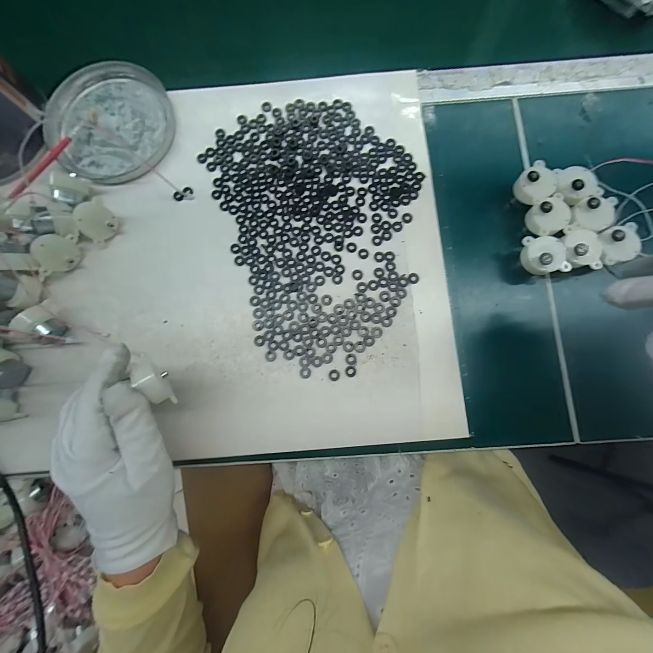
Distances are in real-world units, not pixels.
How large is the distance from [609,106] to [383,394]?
14.73 inches

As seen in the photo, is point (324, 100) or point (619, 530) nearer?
point (324, 100)

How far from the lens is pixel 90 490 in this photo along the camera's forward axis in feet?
0.578

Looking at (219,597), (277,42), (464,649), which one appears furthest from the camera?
(277,42)

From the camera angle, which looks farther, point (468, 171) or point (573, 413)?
point (468, 171)

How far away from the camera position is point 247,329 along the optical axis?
269mm

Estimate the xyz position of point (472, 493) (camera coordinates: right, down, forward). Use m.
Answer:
(0.123, 0.141, 0.237)

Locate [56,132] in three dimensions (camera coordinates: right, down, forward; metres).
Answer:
(-0.284, -0.204, 0.295)

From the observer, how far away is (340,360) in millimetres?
261

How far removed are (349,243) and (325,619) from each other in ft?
0.926

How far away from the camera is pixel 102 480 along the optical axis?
179 millimetres

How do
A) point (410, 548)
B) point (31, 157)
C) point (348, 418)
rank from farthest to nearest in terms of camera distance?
point (31, 157) > point (348, 418) > point (410, 548)

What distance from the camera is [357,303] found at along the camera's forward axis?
0.269 metres

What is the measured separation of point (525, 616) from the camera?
5.61 inches

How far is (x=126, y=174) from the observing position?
284 mm

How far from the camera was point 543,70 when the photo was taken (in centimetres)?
29.9

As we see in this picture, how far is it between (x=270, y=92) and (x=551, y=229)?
313 millimetres

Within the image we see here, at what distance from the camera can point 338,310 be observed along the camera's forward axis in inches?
10.59

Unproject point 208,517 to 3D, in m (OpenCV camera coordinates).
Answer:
(-0.142, 0.230, 0.338)

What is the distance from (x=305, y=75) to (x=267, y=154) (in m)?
0.699

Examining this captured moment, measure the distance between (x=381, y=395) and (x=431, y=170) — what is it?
0.231 metres

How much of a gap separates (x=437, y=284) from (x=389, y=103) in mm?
202

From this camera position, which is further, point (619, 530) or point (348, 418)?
point (619, 530)
